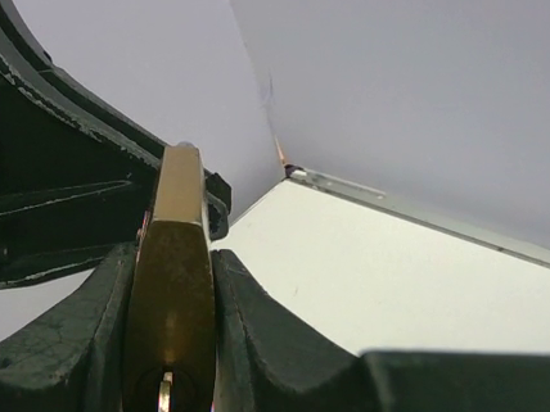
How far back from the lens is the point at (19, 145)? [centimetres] The depth is 15.2 cm.
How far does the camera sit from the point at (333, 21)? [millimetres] Roughly 757 mm from the viewpoint.
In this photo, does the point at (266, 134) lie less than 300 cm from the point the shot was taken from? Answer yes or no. Yes.
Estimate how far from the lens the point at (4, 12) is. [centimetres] About 16.0 cm.
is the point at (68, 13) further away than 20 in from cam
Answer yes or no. Yes.
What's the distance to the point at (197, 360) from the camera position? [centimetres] The depth is 10.7 cm.
